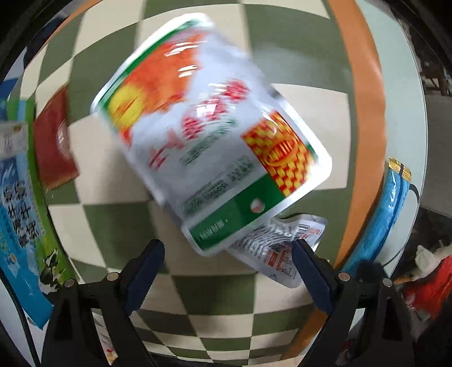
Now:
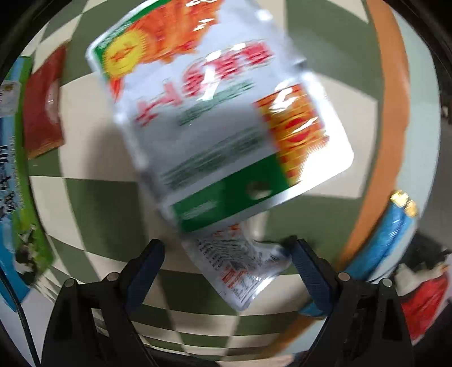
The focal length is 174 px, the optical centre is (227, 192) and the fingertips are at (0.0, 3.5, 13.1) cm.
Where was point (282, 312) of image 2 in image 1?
[296, 305]
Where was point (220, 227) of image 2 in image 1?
[234, 239]
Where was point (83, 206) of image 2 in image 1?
[102, 228]
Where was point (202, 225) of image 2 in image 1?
[218, 240]
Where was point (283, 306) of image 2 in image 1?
[296, 299]
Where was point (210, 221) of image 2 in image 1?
[224, 236]
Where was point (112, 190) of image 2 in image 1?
[128, 211]
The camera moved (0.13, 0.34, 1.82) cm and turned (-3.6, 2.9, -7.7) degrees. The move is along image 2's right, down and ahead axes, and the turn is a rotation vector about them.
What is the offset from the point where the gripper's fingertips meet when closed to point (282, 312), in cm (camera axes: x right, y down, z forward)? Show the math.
In image 1: (296, 305)
Lens distortion: too large to triangulate
Depth ≈ 18.0 cm
Right of the camera ≈ 7.3 cm
Down from the camera ≈ 16.0 cm
From the fingertips = (right, down, depth) − fingertips = (7.3, 16.0, 18.0) − (0.0, 3.5, 13.1) = (7.3, 12.5, 4.9) cm
Between the fingers? no
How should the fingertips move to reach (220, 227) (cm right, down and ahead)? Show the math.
In image 1: (234, 239)
Lens distortion: small
Corrected for the turn = (234, 239) rotated by (3.6, -2.9, 7.7) degrees = (220, 227)
Parallax in x = 220 − 220 = 0 px, too small to triangulate
Depth ≈ 11.4 cm
Right of the camera = (x − centre x) × depth ÷ focal length = (220 − 227) × 11.4 ÷ 174 = -0.5 cm
Down from the camera = (y − centre y) × depth ÷ focal length = (227 − 192) × 11.4 ÷ 174 = 2.3 cm
From the fingertips = (right, down, depth) − fingertips = (-0.5, 2.3, 11.4) − (0.0, 3.5, 13.1) = (-0.5, -1.2, -1.7) cm
Between the fingers? maybe
